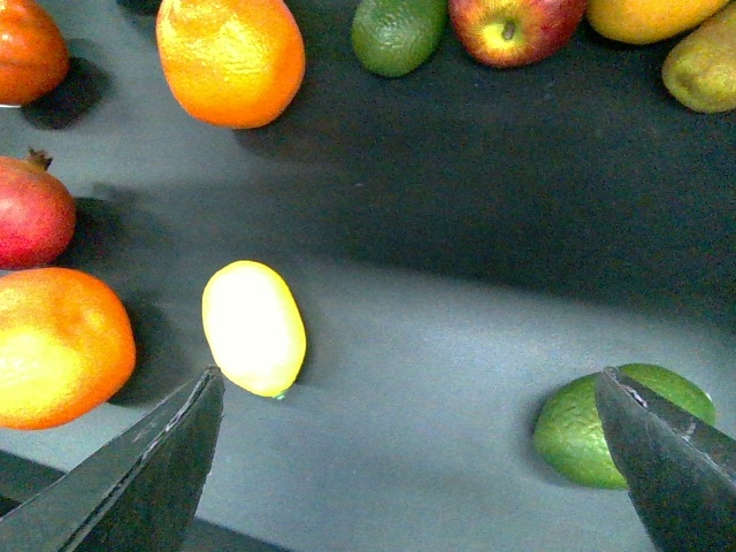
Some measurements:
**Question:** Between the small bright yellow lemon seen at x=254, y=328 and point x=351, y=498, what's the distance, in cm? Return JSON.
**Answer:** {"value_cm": 11.4}

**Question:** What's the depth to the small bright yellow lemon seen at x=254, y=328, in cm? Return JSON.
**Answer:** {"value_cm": 24.6}

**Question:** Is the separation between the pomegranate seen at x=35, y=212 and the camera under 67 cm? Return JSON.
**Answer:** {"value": true}

